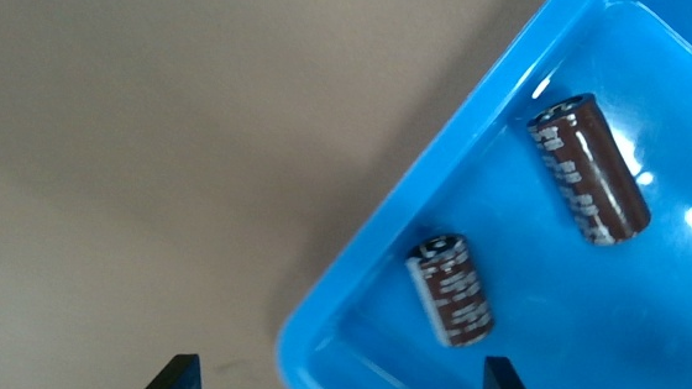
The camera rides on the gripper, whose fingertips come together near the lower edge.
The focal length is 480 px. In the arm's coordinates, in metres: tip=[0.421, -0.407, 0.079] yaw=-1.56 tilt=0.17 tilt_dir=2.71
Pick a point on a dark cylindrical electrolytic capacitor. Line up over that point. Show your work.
Dark cylindrical electrolytic capacitor: at (572, 135)
Where the gripper would land: (362, 289)
Offset right in the picture ≈ 0.090 m
Offset up in the picture ≈ 0.078 m
Picture right, in the arm's axes = (cos(yaw), sin(yaw)) = (cos(-1.56), sin(-1.56)) = (0.011, -1.000)
Picture up, in the arm's axes = (-sin(yaw), cos(yaw)) = (1.000, 0.011)
Move = offset right × picture right + offset up × picture up = 0.090 × (0.011, -1.000) + 0.078 × (1.000, 0.011) = (0.079, -0.089) m
New position = tip + move = (0.421, -0.407) + (0.079, -0.089) = (0.500, -0.496) m
Distance to move = √(0.079² + (-0.089)²) = 0.119 m
Lined up before moving (within 0.02 m)? 0.119 ≥ 0.02, so no
